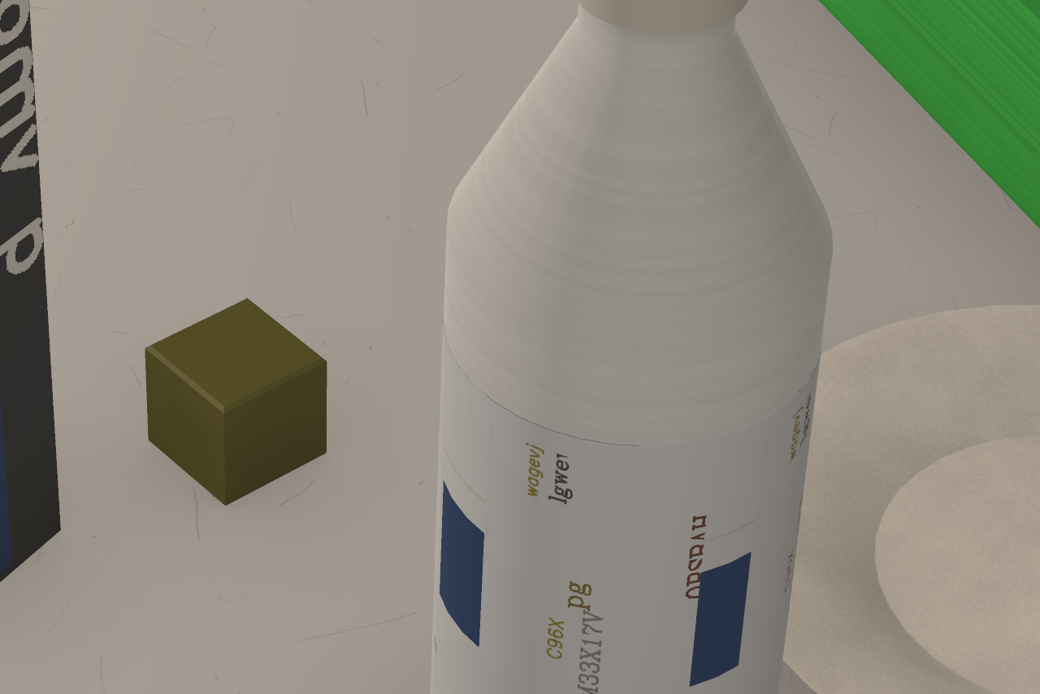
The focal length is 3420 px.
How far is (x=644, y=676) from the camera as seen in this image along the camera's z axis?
24.15 inches

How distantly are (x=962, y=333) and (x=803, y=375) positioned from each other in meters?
0.201

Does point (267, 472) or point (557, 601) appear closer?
point (557, 601)

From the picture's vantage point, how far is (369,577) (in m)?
0.733

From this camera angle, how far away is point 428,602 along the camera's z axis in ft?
2.387

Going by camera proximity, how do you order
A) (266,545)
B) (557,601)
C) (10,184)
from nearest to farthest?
(557,601), (10,184), (266,545)

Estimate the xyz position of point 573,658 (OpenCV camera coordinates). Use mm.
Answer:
(10, 56, 612)

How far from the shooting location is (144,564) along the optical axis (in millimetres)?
733

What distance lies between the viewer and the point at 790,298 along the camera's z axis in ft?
1.885

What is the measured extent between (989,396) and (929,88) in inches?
4.88

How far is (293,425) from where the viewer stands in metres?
0.749

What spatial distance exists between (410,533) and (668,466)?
0.170 metres

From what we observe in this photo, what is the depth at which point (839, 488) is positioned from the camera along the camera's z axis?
74.7cm

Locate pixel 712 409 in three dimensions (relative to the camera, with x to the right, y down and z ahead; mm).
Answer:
(32, 10, 576)

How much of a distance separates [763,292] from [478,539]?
0.246ft

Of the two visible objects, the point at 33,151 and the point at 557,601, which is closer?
the point at 557,601

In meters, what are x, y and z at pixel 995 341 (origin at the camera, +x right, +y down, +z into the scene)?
(0.109, -0.001, 0.784)

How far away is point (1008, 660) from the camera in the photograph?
71.5 centimetres

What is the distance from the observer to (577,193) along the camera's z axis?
0.562m

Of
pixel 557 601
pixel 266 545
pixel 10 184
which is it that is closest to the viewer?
pixel 557 601

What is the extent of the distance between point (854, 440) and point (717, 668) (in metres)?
0.149

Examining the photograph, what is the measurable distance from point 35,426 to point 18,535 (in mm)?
26
